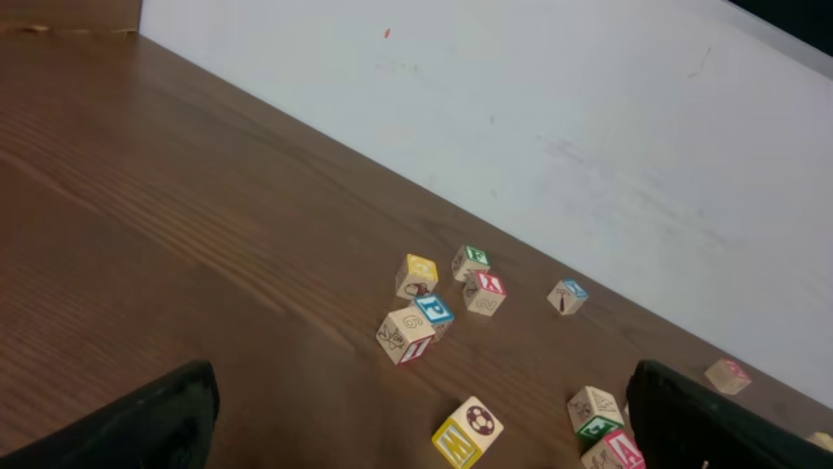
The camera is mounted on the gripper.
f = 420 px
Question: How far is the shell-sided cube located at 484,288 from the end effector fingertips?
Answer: 12.9 inches

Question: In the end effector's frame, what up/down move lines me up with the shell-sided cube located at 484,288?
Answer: down by 6.2 inches

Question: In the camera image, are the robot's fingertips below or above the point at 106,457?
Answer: above

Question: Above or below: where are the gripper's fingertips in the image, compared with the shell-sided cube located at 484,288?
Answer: below

